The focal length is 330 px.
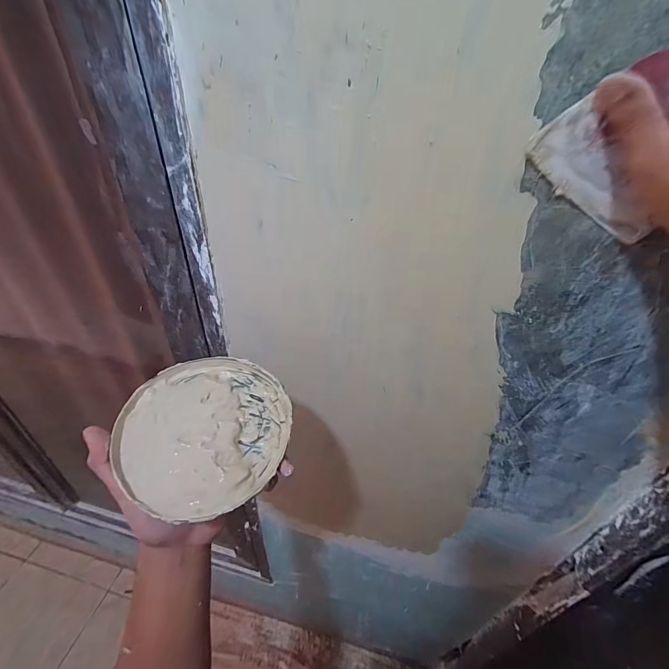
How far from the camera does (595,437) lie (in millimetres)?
400

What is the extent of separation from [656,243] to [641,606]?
56.1 centimetres

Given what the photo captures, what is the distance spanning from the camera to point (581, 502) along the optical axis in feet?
1.548

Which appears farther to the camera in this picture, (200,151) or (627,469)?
(627,469)

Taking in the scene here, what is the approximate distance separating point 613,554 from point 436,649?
0.890 metres

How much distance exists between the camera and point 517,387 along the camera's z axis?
388mm

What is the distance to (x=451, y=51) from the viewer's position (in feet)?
0.781

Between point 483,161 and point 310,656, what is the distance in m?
1.502

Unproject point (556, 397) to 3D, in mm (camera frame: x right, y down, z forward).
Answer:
(256, 73, 381)

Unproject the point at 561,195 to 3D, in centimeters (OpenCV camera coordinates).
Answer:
(18.4, -11.2, 26.7)

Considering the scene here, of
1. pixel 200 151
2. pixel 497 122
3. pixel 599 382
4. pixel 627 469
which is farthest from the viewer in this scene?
pixel 627 469

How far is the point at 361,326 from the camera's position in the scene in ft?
1.291

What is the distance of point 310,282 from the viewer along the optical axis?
1.208ft

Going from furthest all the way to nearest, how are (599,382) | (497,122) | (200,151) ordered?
(599,382)
(200,151)
(497,122)

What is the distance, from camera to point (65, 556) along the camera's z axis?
1.280m

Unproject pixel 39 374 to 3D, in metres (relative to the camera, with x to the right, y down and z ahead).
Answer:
(-0.887, 0.119, 0.991)

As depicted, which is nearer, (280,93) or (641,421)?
(280,93)

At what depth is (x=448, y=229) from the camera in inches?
12.11

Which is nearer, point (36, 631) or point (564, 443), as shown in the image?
point (564, 443)

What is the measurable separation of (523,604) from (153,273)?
0.894 m

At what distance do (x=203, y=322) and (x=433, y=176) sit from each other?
0.343m

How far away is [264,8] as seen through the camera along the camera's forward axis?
0.249 metres

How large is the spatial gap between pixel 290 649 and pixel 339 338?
1285mm
